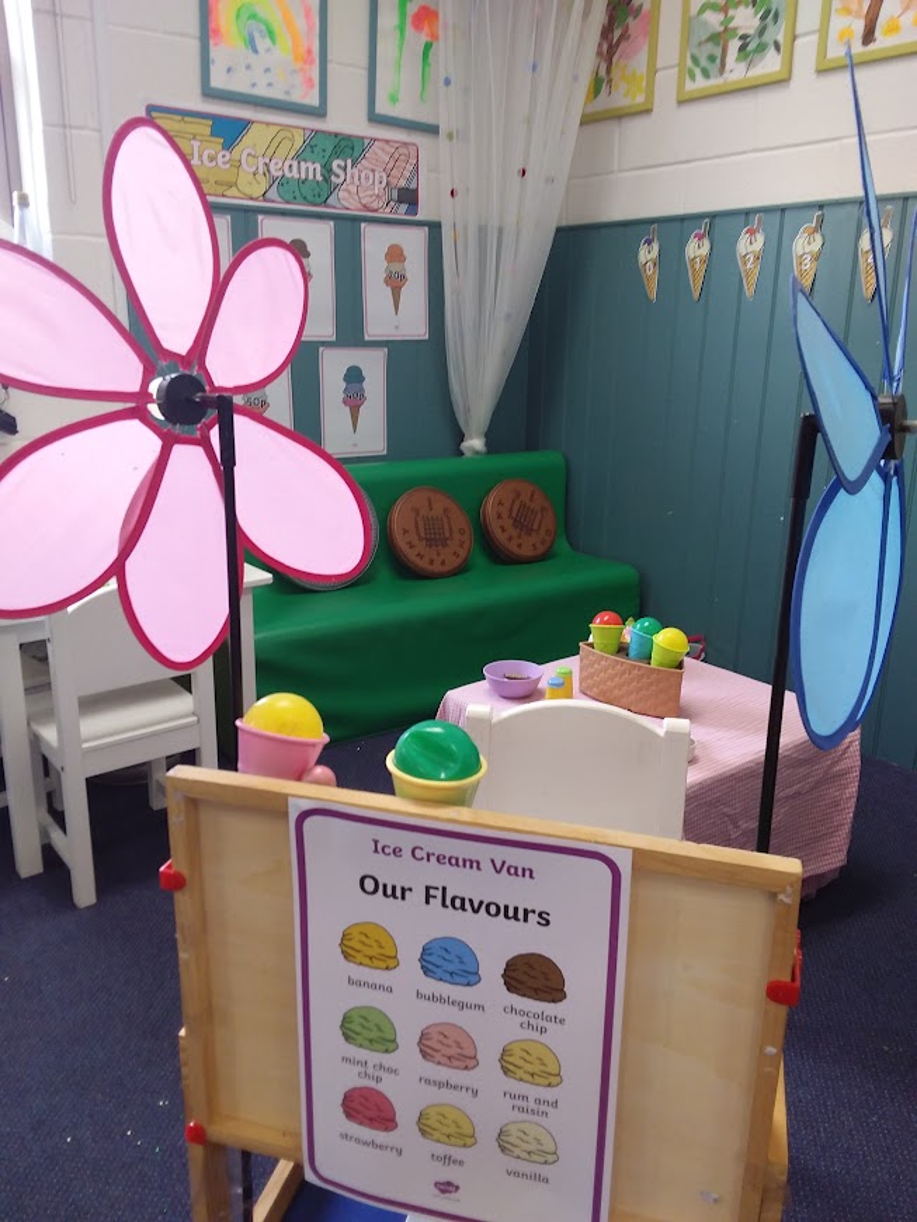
[request] Determine the length of the price card with ice cream cone at column 395, row 281.
[reply] Approximately 0.29m
[request] I'd like to know the distance between the price card with ice cream cone at column 395, row 281 and the yellow plastic ice cream cup at column 434, row 787.
[reply] Approximately 2.55m
[request] Measure the width of the red easel clamp at column 791, row 985 from the image.
[reply] Approximately 0.03m
[request] What is the depth value of the yellow plastic ice cream cup at column 434, row 787?
[reply] Approximately 1.29m
[request] Looking at this picture, how long is the red easel clamp at column 791, row 985?
[reply] Approximately 0.06m
